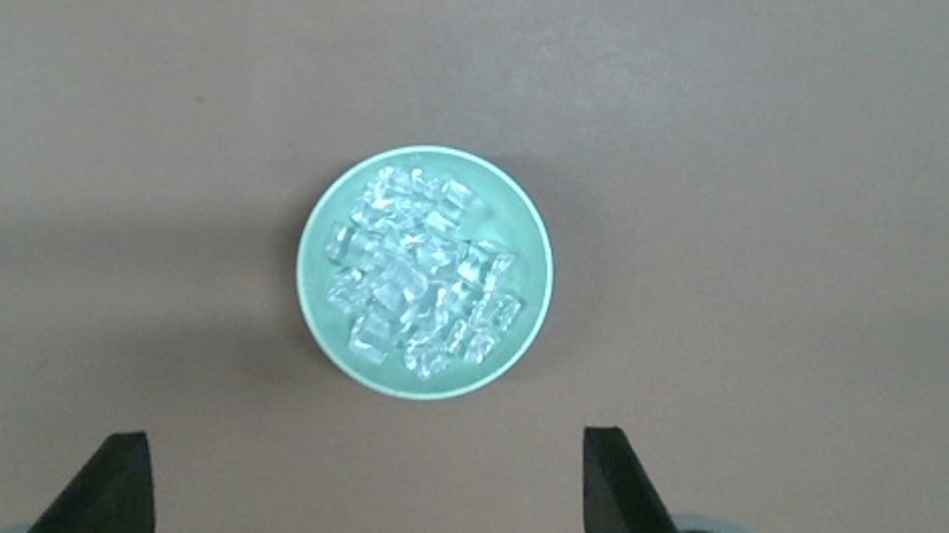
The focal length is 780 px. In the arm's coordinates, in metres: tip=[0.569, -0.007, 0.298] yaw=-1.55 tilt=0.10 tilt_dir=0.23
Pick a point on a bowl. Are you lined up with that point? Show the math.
Bowl: pixel (318, 263)
Spot straight below the gripper: (405, 261)
Gap right in the picture ≈ -0.048 m
Gap up in the picture ≈ 0.001 m
Picture right, in the arm's axes = (cos(yaw), sin(yaw)) = (cos(-1.55), sin(-1.55)) = (0.021, -1.000)
Picture up, in the arm's axes = (-sin(yaw), cos(yaw)) = (1.000, 0.021)
Move = gap right * picture right + gap up * picture up = -0.048 * (0.021, -1.000) + 0.001 * (1.000, 0.021) = (0.000, 0.048) m
Target = tip + move = (0.569, -0.007) + (0.000, 0.048) = (0.569, 0.041) m
Length of the move = sqrt(0.000^2 + 0.048^2) = 0.048 m
Lined up (within 0.02 m)? 0.048 >= 0.02, so no
